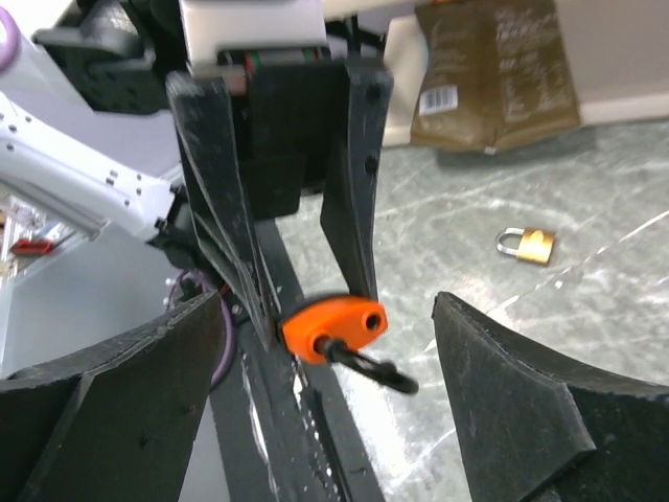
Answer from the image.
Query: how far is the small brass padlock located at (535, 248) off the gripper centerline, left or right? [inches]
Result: 8.2 inches to the right, more or less.
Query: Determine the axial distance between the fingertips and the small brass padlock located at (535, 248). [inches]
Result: Around 7.8 inches forward.
